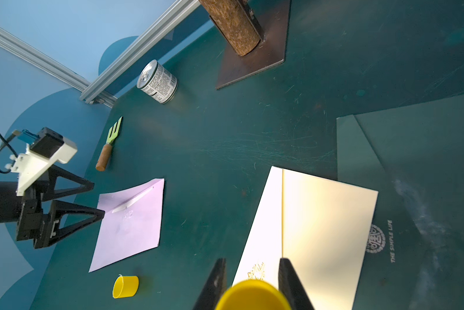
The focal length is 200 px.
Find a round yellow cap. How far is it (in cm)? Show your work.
Pixel: (125, 286)
Endpoints: (113, 286), (138, 288)
Span in pixels = √((138 − 113)² + (288 − 286)²) = 25 px
True span ≈ 3.7 cm
Distance from the camera = focal length × true span ÷ span in pixels = 200 × 3.7 ÷ 25 = 29.6 cm
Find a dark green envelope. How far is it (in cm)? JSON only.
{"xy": [452, 178], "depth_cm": 15.1}
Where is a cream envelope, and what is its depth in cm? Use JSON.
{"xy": [324, 232], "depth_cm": 18.6}
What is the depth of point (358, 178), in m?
0.187
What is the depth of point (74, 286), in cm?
41.7
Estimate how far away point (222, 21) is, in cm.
31.9
